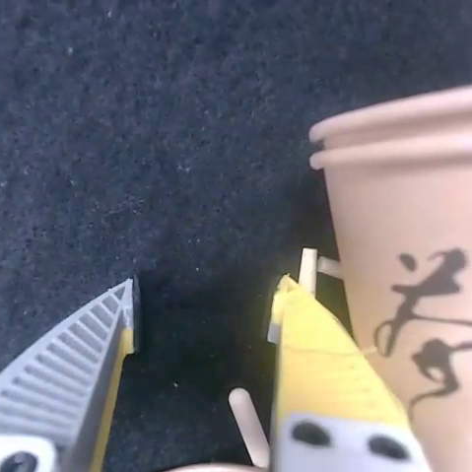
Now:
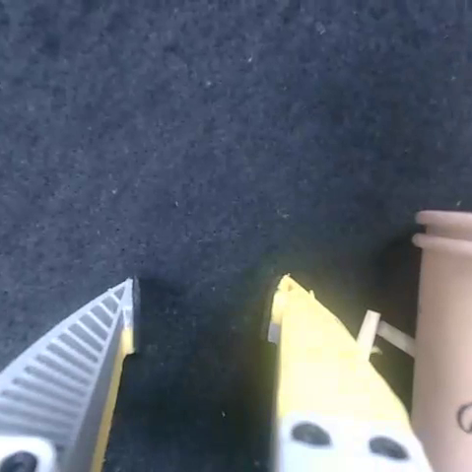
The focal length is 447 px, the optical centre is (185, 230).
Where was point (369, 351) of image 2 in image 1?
[308, 289]
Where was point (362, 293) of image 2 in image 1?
[291, 231]
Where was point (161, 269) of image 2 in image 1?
[75, 252]
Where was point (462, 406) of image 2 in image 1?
[376, 329]
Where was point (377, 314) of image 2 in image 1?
[314, 251]
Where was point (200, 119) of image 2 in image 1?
[76, 90]
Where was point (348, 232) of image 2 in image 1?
[262, 171]
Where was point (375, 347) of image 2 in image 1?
[318, 282]
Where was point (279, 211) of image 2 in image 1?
[183, 166]
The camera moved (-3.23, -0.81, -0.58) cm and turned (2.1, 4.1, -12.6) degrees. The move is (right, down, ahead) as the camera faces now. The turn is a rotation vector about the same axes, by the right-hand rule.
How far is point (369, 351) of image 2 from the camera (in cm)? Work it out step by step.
Match in image 1: (308, 289)
Lens distortion: small
Corrected for the turn = (308, 289) rotated by (-2.1, -4.1, 12.6) degrees = (258, 326)
Disparity in x = 258 - 369 = -111 px
Pixels from centre = 258 - 185 = 73 px
Depth = (focal length * move right - pixels from centre * move ahead) / disparity = (447 * (-3.23) - 73 * (-0.58)) / (-111) = (-1443.81 - (-42.34)) / (-111) = -1401.47 / (-111) = 12.6 cm
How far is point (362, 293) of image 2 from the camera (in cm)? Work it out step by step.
Match in image 1: (291, 231)
Lens distortion: small
Corrected for the turn = (291, 231) rotated by (-2.1, -4.1, 12.6) degrees = (254, 266)
Disparity in x = 254 - 362 = -108 px
Pixels from centre = 254 - 185 = 69 px
Depth = (focal length * move right - pixels from centre * move ahead) / disparity = (447 * (-3.23) - 69 * (-0.58)) / (-108) = (-1443.81 - (-40.02)) / (-108) = -1403.79 / (-108) = 13.0 cm
